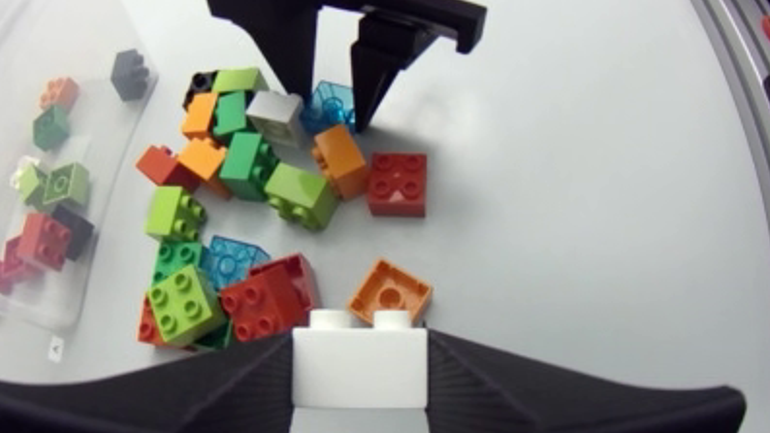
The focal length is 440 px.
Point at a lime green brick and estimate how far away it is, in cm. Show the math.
Position in the image: (301, 197)
Edges: (291, 219), (311, 173)
Size in the image = √((311 - 291)² + (219 - 173)²) = 50 px
True size ≈ 2.7 cm
Distance from the camera = focal length · true size / size in the image = 440 · 2.7 / 50 = 23.8 cm
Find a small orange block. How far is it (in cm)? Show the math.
Position in the image: (334, 152)
Edges: (325, 130), (357, 195)
Size in the image = √((357 - 325)² + (195 - 130)²) = 72 px
True size ≈ 4.1 cm
Distance from the camera = focal length · true size / size in the image = 440 · 4.1 / 72 = 25.1 cm
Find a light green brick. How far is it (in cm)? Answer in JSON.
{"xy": [175, 210], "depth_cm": 24.5}
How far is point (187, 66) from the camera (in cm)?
33.6
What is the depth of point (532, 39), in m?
0.289
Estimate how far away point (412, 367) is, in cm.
9.8
